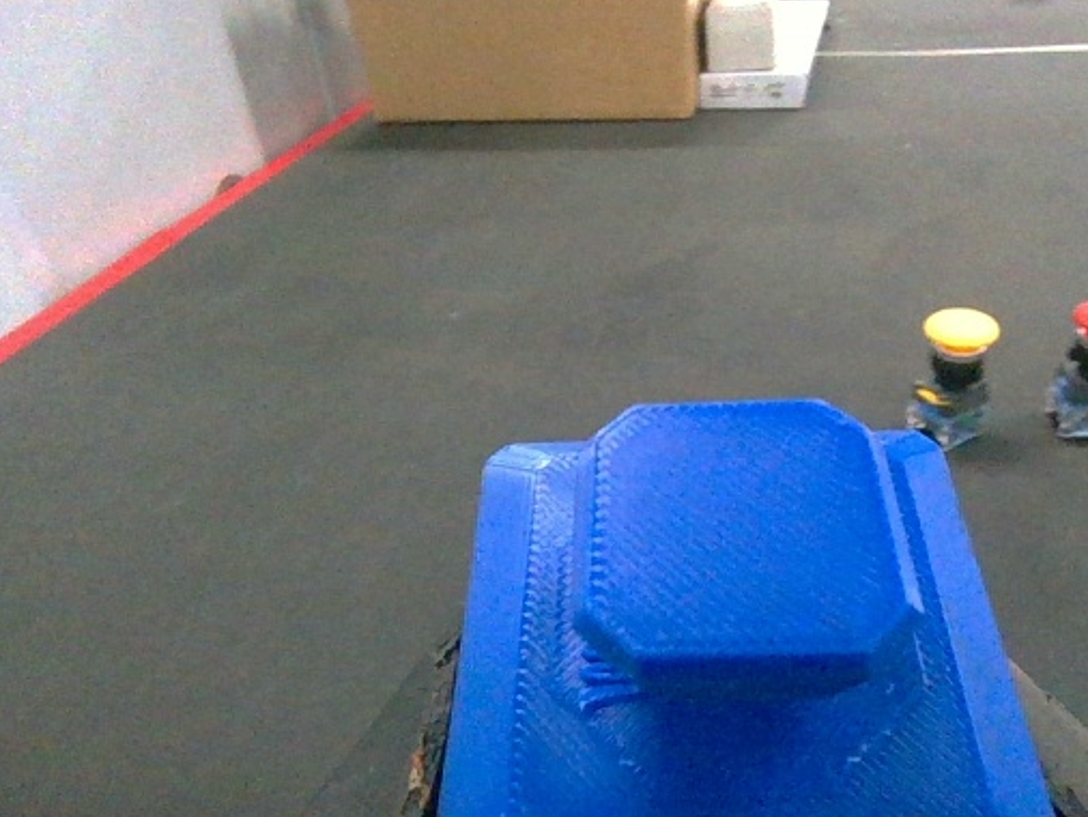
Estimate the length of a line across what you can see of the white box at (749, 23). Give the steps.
Actual size ≈ 8.9 cm
Opposite edges: (706, 23), (775, 23)
Size in pixels = 775 - 706 = 69 px
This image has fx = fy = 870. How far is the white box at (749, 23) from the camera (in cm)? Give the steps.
Depth = focal length × actual size / size in pixels = 870 × 8.9 / 69 = 112.2 cm
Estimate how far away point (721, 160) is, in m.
1.01
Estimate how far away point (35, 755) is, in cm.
40.3
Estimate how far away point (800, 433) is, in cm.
7.4
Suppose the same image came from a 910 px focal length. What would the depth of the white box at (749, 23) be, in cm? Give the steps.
Depth = focal length × actual size / size in pixels = 910 × 8.9 / 69 = 117.4 cm
